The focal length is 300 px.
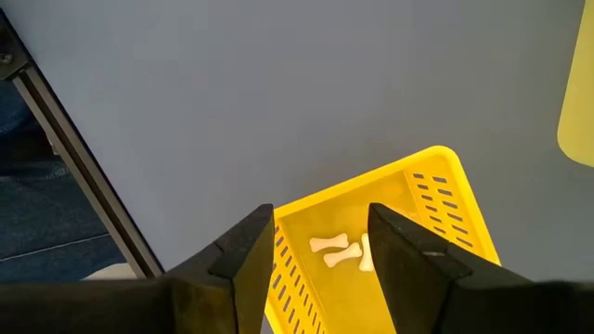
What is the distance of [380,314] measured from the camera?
0.681 feet

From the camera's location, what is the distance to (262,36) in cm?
19.1

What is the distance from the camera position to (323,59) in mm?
189

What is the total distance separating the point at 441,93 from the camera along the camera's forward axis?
0.185m

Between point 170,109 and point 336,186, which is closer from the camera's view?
point 336,186

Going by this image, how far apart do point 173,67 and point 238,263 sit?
6.96 inches

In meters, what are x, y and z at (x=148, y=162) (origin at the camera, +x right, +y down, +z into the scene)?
(-0.105, -0.003, 0.212)

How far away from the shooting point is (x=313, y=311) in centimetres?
19.9

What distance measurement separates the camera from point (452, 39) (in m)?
0.180

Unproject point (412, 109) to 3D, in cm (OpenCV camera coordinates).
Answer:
(7.2, -3.6, 18.8)

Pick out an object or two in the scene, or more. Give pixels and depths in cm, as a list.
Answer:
- yellow slotted bin (405,197): 19.4 cm

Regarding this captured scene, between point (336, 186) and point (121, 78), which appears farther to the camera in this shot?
point (121, 78)

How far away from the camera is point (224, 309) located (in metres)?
0.052

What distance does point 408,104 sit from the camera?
0.616ft

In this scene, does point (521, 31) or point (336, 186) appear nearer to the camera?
point (336, 186)

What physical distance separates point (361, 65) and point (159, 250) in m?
0.191

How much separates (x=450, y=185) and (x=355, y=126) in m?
0.070
